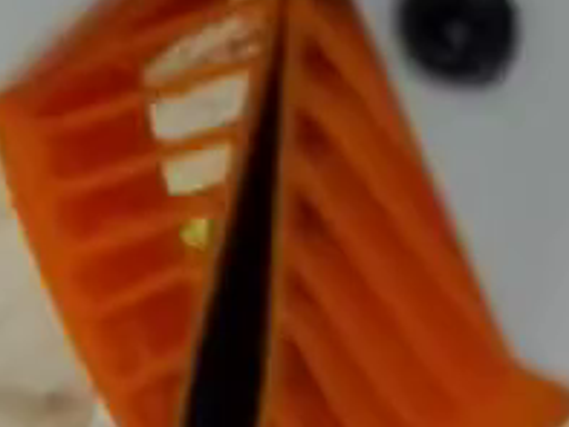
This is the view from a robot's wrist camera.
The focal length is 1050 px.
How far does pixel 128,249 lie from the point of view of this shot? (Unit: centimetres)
14.9 cm
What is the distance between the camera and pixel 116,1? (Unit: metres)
0.123 m
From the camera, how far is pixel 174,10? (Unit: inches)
5.0 in
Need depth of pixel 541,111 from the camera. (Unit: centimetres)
9.5 cm
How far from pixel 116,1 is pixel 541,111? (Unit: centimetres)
5.3 cm
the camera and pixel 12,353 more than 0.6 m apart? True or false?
false
